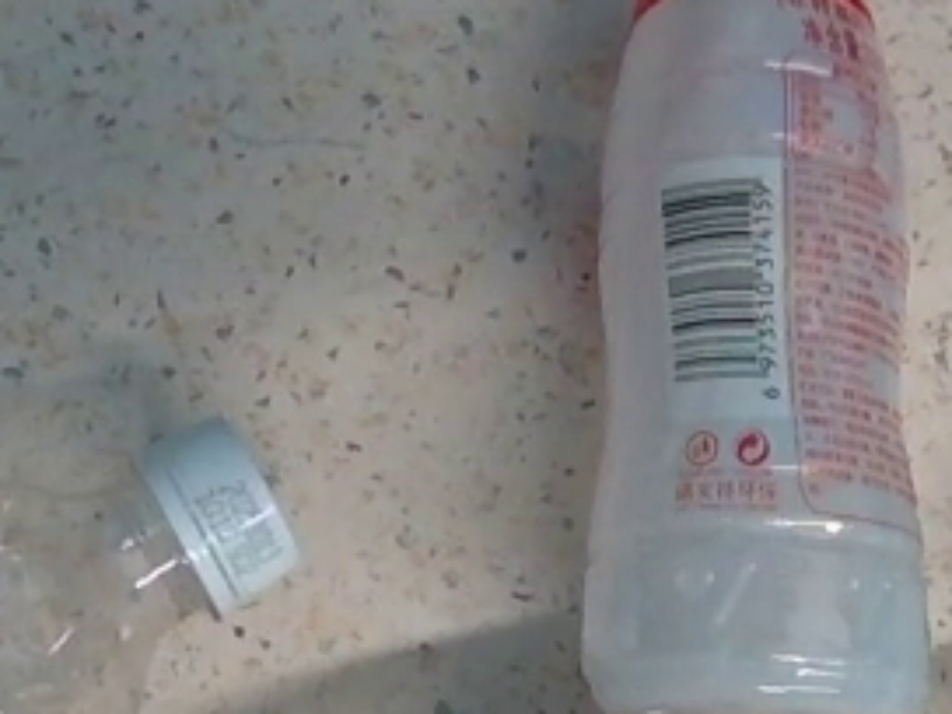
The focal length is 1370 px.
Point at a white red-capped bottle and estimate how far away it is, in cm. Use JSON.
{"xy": [754, 575], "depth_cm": 20.4}
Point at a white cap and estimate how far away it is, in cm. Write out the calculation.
Position in the image: (201, 470)
Edge pixels: (180, 433), (265, 590)
Size in pixels = √((265 − 180)² + (590 − 433)²) = 179 px
Real size ≈ 2.9 cm
Distance from the camera = focal length × real size / size in pixels = 1370 × 2.9 / 179 = 22.2 cm
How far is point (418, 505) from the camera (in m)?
0.264
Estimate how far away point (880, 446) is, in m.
0.216
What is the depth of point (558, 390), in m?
0.272
